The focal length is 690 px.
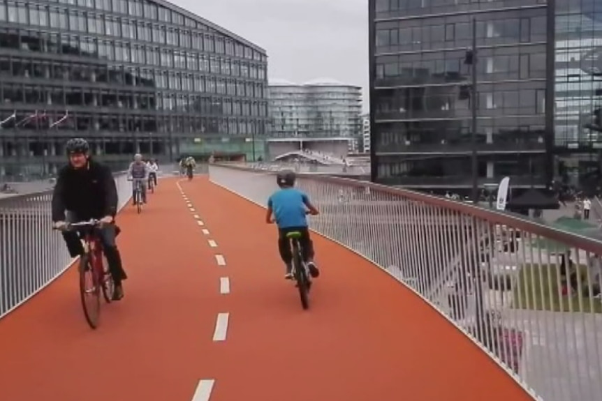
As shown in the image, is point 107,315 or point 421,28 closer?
point 107,315

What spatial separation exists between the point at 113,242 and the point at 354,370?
3.71 metres

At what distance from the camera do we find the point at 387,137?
6078cm

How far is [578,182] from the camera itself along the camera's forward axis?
51.4m

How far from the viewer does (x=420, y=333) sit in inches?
278

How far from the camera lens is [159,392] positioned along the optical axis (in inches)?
216

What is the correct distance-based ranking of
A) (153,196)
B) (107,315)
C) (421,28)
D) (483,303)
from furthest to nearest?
(421,28), (153,196), (107,315), (483,303)

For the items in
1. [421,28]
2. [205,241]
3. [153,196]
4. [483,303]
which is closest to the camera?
[483,303]

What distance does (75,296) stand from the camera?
940 cm

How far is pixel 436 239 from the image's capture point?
842 cm

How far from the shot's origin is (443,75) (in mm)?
58344

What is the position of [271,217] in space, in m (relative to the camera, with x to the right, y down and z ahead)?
(-0.39, 0.22, 9.17)

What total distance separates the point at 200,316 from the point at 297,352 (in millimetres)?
1854

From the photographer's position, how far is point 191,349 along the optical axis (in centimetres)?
672

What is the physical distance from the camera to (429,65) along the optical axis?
5906 centimetres

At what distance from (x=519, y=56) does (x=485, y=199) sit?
41.9 feet

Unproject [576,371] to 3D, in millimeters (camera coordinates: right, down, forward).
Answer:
(1690, 1049, 4230)

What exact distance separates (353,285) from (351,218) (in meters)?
4.06

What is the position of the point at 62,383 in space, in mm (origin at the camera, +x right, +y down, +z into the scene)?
(-1995, 1536, 5770)

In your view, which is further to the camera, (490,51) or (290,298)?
(490,51)

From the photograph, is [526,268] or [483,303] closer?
[526,268]

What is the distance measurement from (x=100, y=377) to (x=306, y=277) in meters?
3.06

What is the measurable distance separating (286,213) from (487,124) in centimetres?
5043
